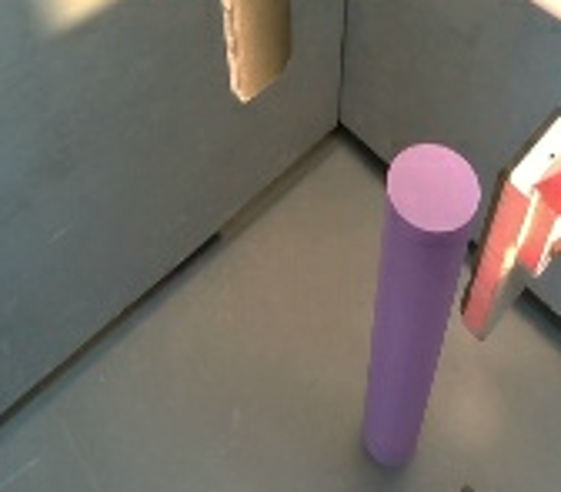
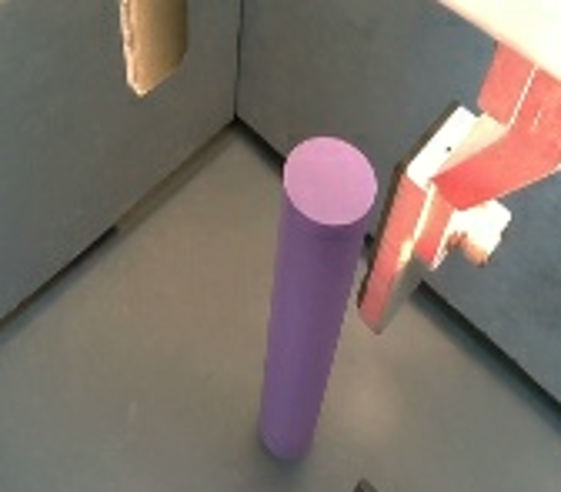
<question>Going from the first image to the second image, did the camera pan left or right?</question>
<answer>Right.</answer>
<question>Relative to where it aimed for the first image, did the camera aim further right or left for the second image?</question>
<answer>Right.</answer>
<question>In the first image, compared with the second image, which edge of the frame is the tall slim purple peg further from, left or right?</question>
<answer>Left.</answer>
